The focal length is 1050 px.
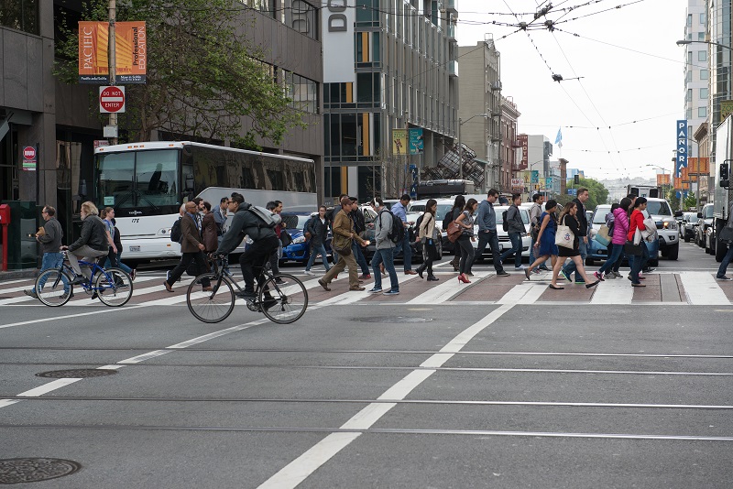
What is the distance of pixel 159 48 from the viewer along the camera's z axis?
32.4m

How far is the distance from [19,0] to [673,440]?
2841cm

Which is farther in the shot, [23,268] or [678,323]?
[23,268]

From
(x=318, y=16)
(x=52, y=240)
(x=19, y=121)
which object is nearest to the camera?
(x=52, y=240)

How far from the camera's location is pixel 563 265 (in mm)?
19953

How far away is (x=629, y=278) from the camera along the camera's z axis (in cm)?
2028

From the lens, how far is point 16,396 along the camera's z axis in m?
8.45

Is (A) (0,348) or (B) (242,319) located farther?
(B) (242,319)

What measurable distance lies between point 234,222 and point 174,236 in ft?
25.5

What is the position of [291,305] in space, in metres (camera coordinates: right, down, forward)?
(-0.99, 0.81, 13.91)

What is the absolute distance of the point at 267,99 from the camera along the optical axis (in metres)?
34.3

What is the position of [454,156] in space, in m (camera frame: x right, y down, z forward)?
(6.62, -6.69, 79.56)

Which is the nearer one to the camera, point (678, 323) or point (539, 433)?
point (539, 433)

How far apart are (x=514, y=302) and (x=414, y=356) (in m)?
6.43

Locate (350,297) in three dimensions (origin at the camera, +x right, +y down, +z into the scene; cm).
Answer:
(-28, 91, 1822)

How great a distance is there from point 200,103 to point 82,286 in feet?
71.6

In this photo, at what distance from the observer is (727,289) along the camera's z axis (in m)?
18.3

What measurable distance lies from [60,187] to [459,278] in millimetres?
19337

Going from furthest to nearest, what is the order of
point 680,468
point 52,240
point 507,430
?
point 52,240, point 507,430, point 680,468

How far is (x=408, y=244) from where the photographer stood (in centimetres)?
2239

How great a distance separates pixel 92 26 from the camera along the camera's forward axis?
28859mm

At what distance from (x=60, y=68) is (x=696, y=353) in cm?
2635

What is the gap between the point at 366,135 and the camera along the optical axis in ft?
227
